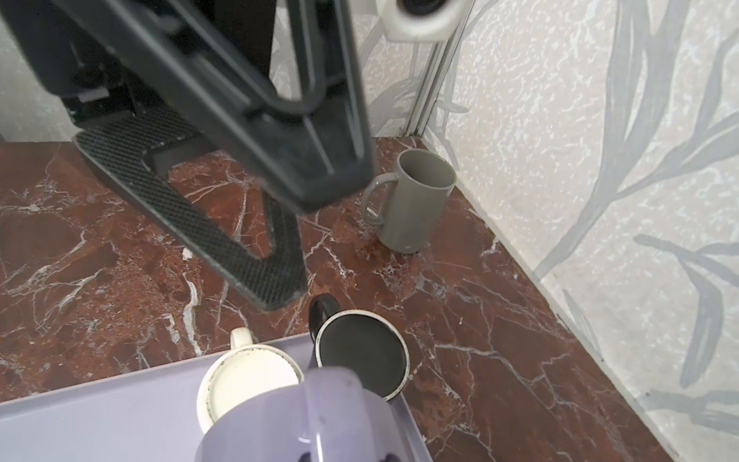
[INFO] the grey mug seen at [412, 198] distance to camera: 47.9 cm.
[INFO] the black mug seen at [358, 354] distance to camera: 30.0 cm.
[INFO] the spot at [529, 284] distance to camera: 56.9 cm.
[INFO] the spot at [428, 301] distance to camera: 49.2 cm.
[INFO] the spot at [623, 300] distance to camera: 51.0 cm.
